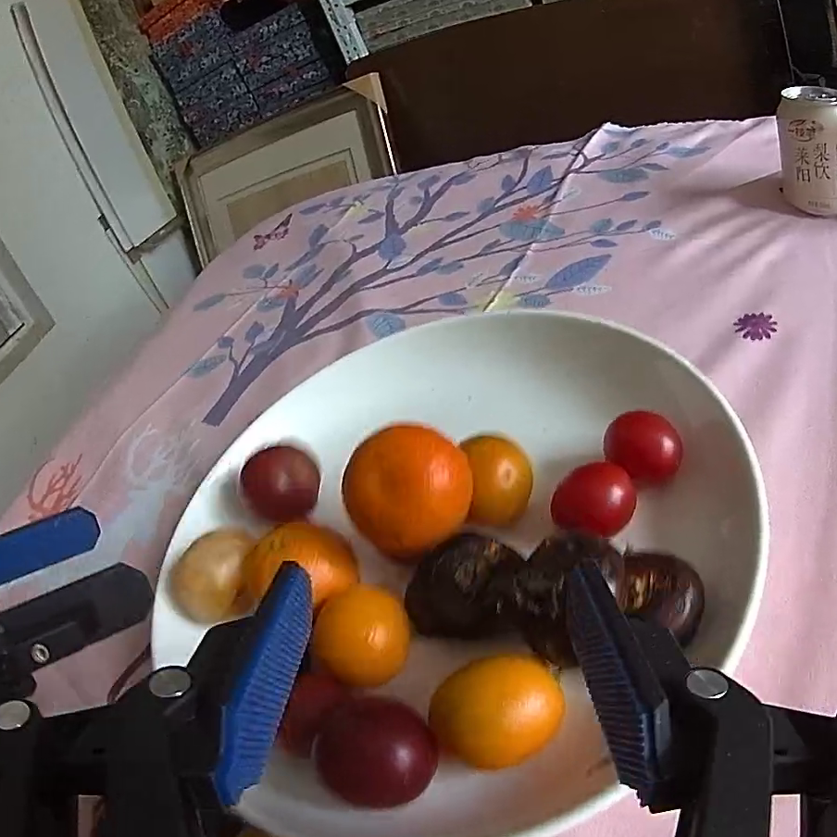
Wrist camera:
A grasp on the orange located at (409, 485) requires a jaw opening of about 1.8 inches.
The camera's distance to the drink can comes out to 11.3 inches.
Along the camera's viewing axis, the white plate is 10.9 inches out.
